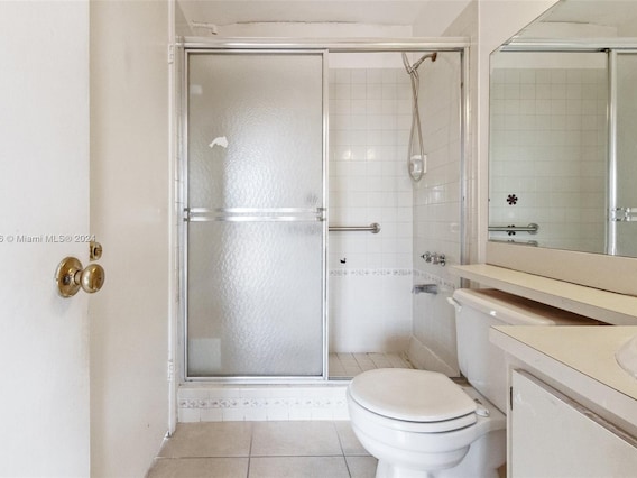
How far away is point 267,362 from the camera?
1.93m

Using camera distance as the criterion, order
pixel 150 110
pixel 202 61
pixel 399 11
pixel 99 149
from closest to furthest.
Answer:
pixel 99 149 → pixel 150 110 → pixel 202 61 → pixel 399 11

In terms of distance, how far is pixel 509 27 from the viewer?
5.20 feet

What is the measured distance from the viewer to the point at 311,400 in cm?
187

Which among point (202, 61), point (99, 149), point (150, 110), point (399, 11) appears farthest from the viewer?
point (399, 11)

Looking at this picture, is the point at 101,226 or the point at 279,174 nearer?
the point at 101,226

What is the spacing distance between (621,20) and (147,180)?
171 centimetres

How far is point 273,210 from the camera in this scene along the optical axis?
191 cm

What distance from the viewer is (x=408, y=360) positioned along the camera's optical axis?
2558 mm

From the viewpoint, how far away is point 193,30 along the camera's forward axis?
7.31 ft

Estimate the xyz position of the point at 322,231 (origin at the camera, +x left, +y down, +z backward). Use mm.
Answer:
(-20, -39, -1931)

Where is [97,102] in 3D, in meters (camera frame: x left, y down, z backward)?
(0.66, -0.40, -1.03)

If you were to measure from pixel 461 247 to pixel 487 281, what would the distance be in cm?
68

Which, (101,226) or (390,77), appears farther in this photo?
(390,77)

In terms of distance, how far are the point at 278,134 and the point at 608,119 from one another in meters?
1.37

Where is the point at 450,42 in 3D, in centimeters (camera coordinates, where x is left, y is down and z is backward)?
(-71, -106, -191)

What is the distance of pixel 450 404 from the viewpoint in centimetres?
112

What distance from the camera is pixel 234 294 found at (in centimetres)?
192

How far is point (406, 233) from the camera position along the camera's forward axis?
2.67 metres

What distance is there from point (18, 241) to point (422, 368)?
7.50 feet

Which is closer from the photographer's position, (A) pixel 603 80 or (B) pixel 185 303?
(A) pixel 603 80

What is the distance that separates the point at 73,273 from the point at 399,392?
1037 mm

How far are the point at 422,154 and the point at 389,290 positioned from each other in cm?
101
